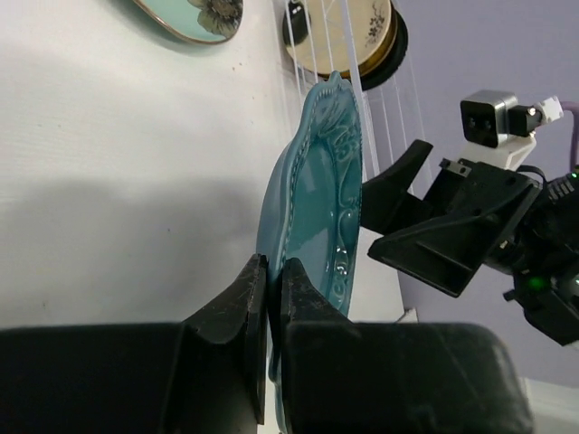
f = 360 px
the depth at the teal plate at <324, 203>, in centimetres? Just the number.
19.0
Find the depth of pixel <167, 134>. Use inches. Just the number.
12.3
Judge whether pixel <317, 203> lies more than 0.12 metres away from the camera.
yes
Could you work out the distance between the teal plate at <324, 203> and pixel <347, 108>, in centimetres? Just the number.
5.2
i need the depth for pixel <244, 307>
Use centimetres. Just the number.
8.8
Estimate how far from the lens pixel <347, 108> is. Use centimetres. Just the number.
18.6
